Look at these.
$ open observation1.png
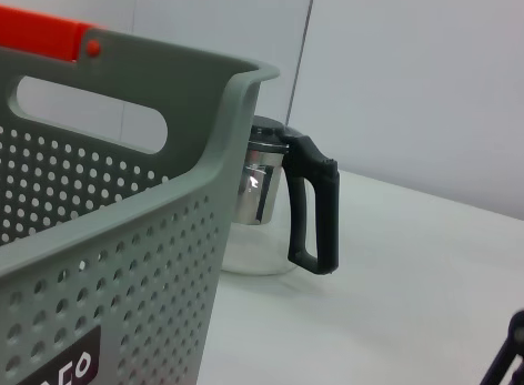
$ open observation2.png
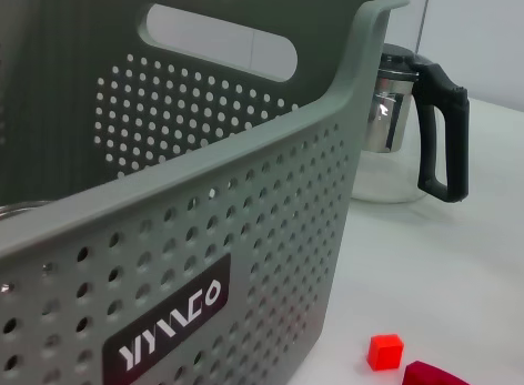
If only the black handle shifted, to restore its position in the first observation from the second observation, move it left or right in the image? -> left
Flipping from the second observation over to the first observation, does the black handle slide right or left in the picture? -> left
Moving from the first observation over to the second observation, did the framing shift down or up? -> down
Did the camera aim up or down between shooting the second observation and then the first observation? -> up
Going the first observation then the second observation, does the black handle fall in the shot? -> no
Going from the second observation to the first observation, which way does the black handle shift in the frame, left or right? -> left
